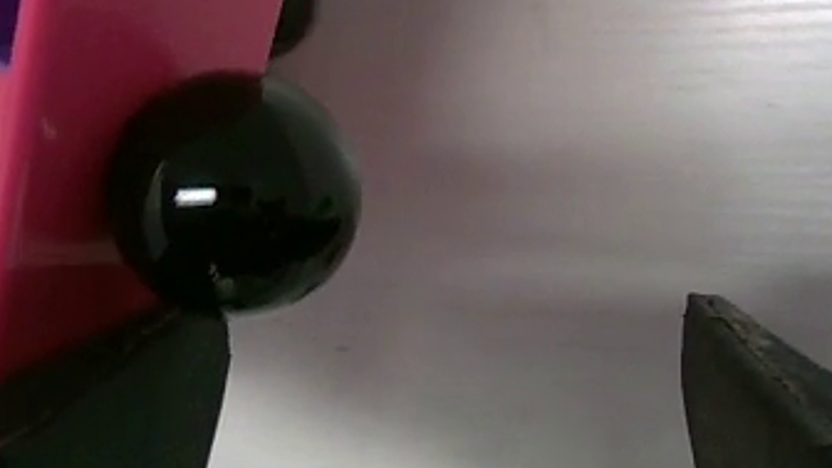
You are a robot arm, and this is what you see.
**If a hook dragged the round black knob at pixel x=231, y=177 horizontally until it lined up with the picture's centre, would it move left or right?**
Right.

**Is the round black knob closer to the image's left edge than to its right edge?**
Yes.

